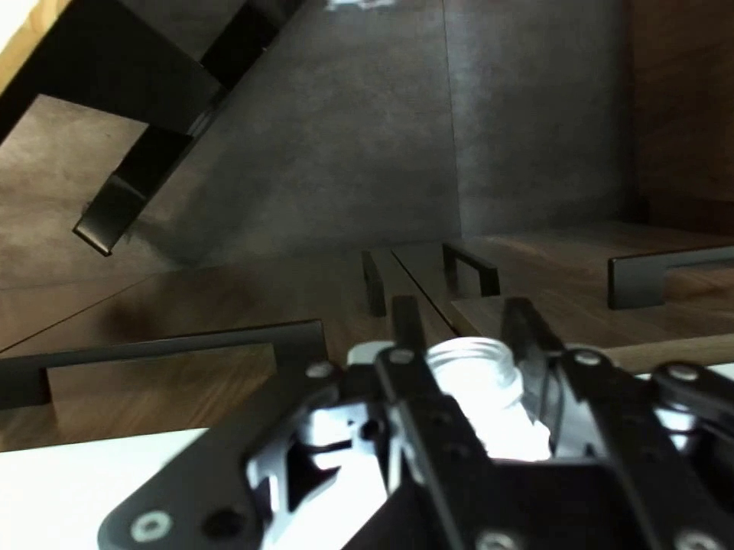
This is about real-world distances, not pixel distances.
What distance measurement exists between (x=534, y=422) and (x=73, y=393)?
13.08 inches

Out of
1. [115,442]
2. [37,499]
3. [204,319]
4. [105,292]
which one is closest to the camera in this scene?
[37,499]

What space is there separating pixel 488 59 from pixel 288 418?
1.111 meters

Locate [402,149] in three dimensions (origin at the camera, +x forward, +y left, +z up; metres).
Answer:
(1.109, -0.069, 0.248)

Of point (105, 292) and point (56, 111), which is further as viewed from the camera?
point (56, 111)

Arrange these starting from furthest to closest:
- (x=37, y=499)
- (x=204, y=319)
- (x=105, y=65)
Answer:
(x=204, y=319) > (x=105, y=65) > (x=37, y=499)

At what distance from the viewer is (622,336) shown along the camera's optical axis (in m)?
0.322

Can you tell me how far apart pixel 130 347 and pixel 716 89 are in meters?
0.851

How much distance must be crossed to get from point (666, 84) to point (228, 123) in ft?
2.534

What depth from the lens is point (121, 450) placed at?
10.88 inches

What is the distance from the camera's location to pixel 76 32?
0.420 metres

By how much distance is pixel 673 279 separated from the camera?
0.437 m

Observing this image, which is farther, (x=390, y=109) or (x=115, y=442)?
(x=390, y=109)

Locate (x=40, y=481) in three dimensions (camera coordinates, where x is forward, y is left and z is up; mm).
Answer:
(258, 152, -96)

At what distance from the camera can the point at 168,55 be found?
24.36 inches

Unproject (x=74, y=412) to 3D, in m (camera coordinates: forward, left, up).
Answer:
(0.336, 0.177, -0.084)

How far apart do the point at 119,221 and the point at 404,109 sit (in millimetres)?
568

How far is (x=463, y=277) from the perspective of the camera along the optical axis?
634 millimetres

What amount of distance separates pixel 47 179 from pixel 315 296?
2.394 ft

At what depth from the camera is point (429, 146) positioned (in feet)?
3.645

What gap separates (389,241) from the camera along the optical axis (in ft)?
3.717

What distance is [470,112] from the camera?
110.6 centimetres

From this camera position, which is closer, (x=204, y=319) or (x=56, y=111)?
(x=204, y=319)
